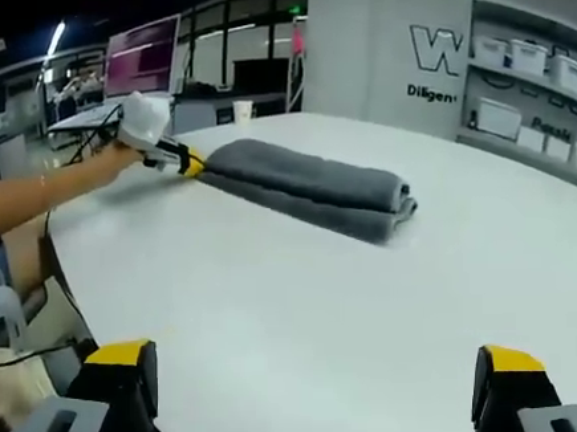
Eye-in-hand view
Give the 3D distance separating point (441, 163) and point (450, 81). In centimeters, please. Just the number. 214.9
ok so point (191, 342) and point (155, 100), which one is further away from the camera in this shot point (155, 100)
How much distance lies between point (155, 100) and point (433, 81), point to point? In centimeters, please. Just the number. 267.3
